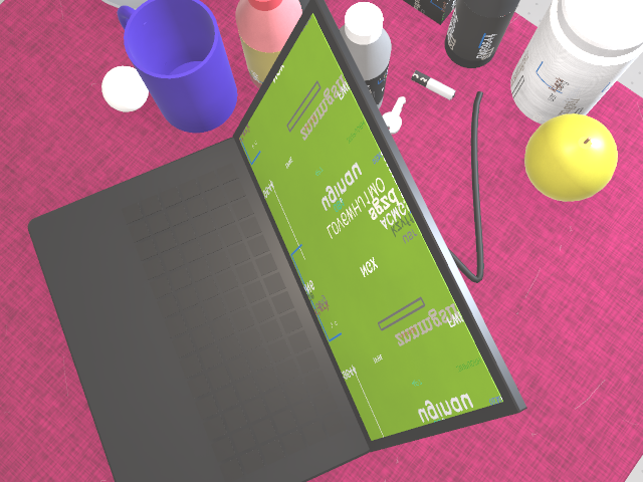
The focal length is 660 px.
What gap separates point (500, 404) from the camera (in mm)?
411

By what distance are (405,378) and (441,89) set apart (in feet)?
0.965

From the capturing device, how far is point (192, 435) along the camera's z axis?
22.19 inches

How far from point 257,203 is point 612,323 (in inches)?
13.36

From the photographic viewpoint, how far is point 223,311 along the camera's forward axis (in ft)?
1.926

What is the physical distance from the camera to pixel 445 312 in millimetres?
433

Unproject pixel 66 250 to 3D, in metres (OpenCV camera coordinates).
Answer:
(-0.233, 0.009, 0.604)

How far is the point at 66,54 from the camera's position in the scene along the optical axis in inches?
26.12

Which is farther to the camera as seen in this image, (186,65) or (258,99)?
(186,65)

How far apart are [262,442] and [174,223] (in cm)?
21.1

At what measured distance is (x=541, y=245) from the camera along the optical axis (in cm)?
61.0

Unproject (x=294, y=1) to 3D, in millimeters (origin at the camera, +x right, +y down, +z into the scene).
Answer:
(-23, -203, 558)

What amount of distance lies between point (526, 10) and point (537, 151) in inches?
46.06

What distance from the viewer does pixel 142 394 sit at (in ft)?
1.878

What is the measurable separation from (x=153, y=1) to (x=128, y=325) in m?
0.279

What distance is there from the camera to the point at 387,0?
672 mm

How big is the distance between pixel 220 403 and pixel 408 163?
28.1 centimetres

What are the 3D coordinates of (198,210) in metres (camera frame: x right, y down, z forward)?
(-0.114, -0.028, 0.610)

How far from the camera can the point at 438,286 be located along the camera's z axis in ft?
1.419

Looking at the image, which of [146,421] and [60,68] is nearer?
[146,421]
